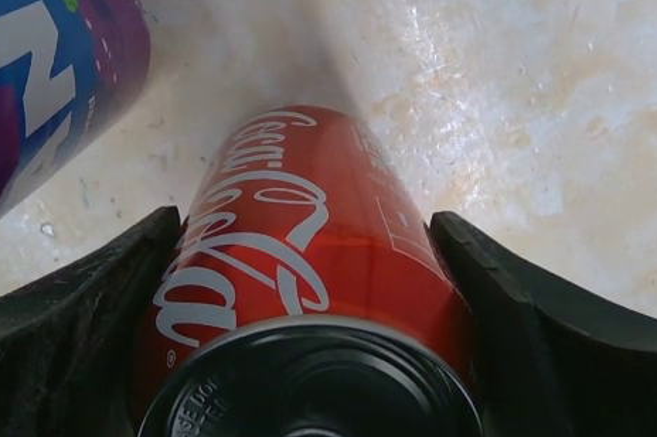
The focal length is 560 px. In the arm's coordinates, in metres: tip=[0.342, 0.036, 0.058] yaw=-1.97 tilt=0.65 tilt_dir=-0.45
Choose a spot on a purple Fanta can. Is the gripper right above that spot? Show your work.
Purple Fanta can: at (12, 36)
Going straight down, the gripper lands at: (311, 225)
Error right in the image: about -0.047 m
Error up in the image: about 0.051 m
Image right, in the arm's axes = (cos(yaw), sin(yaw)) = (cos(-1.97), sin(-1.97)) = (-0.389, -0.921)
Image up, in the arm's axes = (-sin(yaw), cos(yaw)) = (0.921, -0.389)
Move = error right * image right + error up * image up = -0.047 * (-0.389, -0.921) + 0.051 * (0.921, -0.389) = (0.065, 0.023) m
New position = tip + move = (0.342, 0.036) + (0.065, 0.023) = (0.407, 0.059) m
Distance to move = sqrt(0.065^2 + 0.023^2) = 0.069 m
Lined up (within 0.02 m)? 0.069 >= 0.02, so no
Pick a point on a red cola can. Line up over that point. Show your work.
Red cola can: at (305, 357)
Going straight down, the gripper lands at: (311, 225)
Error right in the image: about -0.003 m
Error up in the image: about 0.006 m (as if seen from straight overhead; perspective puts the point's pixel below the landing spot)
Image right, in the arm's axes = (cos(yaw), sin(yaw)) = (cos(-1.97), sin(-1.97)) = (-0.389, -0.921)
Image up, in the arm's axes = (-sin(yaw), cos(yaw)) = (0.921, -0.389)
Move = error right * image right + error up * image up = -0.003 * (-0.389, -0.921) + 0.006 * (0.921, -0.389) = (0.007, 0.000) m
New position = tip + move = (0.342, 0.036) + (0.007, 0.000) = (0.349, 0.036) m
Distance to move = sqrt(0.007^2 + 0.000^2) = 0.007 m
Already lined up (within 0.02 m)? 0.007 < 0.02, so yes
